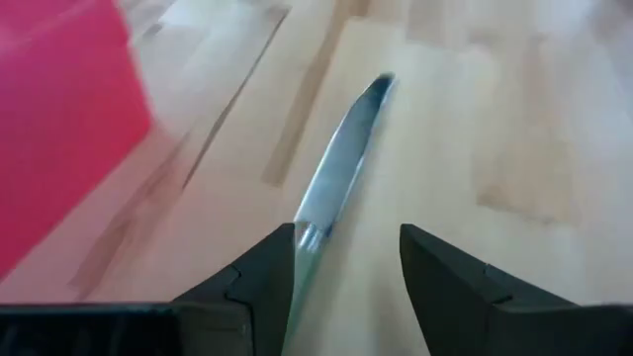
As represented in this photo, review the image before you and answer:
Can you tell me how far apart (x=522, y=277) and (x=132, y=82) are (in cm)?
18.2

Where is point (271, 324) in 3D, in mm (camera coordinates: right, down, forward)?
(-11, 33, 74)

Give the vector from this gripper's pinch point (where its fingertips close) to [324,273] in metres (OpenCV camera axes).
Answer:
(-0.008, 0.017, 0.017)

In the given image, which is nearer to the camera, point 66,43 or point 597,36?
point 66,43

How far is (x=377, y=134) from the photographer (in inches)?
6.66

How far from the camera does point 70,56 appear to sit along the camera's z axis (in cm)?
11.0

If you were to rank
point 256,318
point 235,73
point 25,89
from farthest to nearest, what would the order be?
point 235,73
point 25,89
point 256,318

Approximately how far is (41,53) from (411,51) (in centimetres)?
19.3

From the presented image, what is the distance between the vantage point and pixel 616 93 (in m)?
0.193

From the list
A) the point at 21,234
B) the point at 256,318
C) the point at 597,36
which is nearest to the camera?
the point at 256,318

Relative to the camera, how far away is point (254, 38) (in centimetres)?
21.8

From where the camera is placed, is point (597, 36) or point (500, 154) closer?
point (500, 154)

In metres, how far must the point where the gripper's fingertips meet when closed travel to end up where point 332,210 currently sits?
0.028

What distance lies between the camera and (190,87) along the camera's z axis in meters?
0.188

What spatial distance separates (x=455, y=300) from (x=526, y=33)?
0.784 feet

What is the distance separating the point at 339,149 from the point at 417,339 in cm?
8.7

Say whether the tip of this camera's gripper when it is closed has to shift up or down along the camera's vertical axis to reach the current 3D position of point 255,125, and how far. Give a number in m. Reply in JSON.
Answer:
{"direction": "up", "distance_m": 0.049}

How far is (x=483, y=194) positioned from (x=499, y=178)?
0.014 m

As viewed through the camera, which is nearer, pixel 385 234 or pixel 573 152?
pixel 385 234

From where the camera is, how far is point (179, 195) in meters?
0.146

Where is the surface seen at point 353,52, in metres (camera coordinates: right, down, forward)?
(0.023, -0.084, 0.210)

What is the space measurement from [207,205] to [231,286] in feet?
0.283

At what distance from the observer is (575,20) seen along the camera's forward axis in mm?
241

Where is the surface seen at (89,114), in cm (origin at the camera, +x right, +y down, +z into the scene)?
(-9.1, -2.7, 12.6)

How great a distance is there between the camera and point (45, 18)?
102 mm

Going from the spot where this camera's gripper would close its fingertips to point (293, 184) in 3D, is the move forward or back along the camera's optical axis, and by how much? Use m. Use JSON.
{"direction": "forward", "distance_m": 0.041}

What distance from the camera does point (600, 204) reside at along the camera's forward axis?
0.148m
